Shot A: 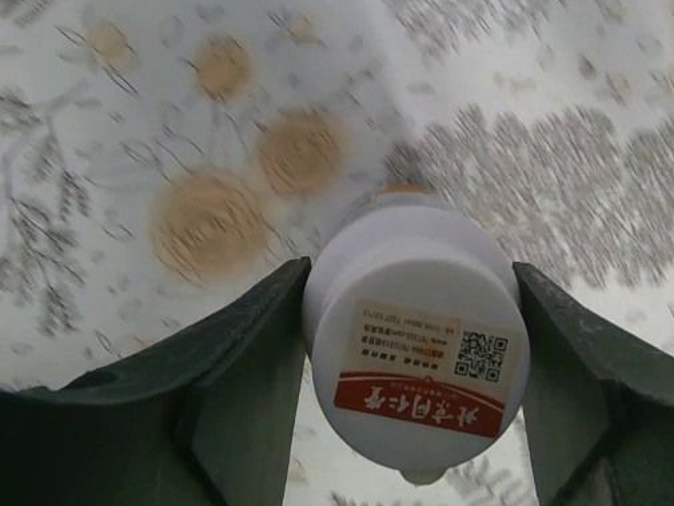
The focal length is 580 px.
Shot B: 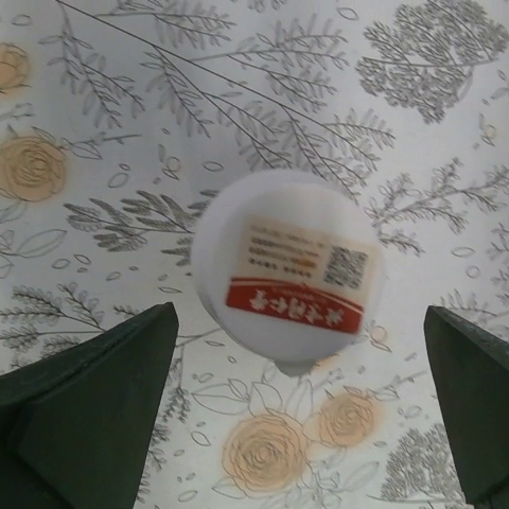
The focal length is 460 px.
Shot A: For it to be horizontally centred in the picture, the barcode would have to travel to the left.
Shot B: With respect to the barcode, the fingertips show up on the left side of the frame.
